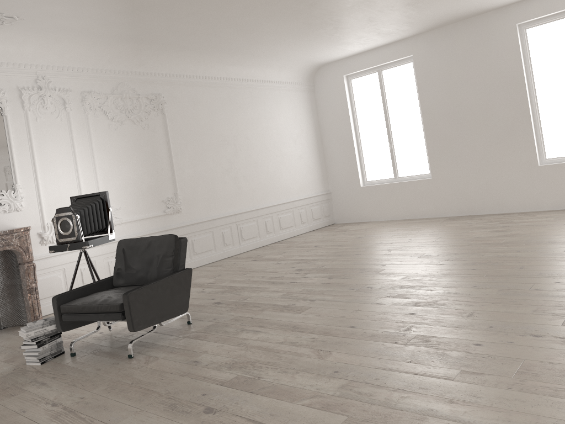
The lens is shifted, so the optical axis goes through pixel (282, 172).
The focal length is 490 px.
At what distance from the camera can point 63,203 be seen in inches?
275

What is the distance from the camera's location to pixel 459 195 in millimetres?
9898

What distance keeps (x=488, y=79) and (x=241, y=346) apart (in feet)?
24.4

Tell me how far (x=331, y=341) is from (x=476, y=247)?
11.7ft

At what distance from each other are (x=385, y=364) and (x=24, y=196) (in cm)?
540

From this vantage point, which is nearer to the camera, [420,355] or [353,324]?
[420,355]

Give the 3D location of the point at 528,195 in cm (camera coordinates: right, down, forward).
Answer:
(458, 42, 906)

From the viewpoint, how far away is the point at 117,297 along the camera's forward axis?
14.5 ft

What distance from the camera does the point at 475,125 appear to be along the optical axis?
9555 mm

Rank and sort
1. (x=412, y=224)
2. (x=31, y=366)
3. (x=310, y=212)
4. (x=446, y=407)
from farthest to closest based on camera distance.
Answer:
(x=310, y=212) > (x=412, y=224) > (x=31, y=366) > (x=446, y=407)

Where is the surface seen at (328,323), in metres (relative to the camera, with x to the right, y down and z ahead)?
(0.42, 1.36, 4.42)

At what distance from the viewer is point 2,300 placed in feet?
20.5

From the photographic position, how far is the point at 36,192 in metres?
6.71

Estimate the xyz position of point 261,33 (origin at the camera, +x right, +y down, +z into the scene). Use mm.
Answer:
(-363, -2371, 8325)

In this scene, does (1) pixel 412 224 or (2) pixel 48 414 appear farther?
(1) pixel 412 224

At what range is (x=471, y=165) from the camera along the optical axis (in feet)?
31.8

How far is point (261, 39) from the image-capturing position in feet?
28.4

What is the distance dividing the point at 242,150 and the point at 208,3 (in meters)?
3.78

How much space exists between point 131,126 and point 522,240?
6126 millimetres

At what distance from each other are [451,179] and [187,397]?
26.1ft

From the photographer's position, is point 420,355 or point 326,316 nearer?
point 420,355

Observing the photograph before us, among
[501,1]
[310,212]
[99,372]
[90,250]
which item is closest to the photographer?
[99,372]

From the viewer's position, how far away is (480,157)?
9.56m
